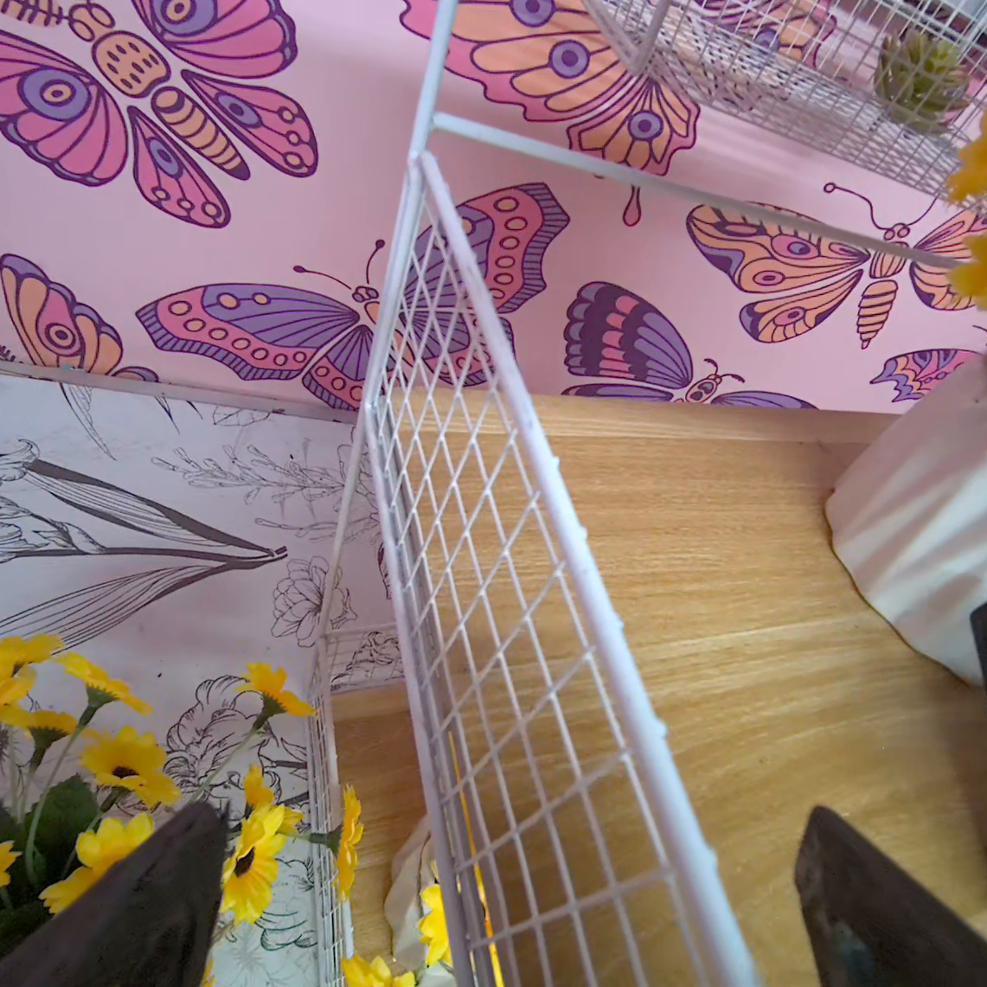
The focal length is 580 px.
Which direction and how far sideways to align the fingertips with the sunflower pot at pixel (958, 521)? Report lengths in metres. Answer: 0.134 m to the right.
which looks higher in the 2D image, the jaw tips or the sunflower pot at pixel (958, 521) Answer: The sunflower pot at pixel (958, 521).
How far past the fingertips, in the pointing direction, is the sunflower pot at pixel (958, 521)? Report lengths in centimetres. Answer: 9.3 cm.
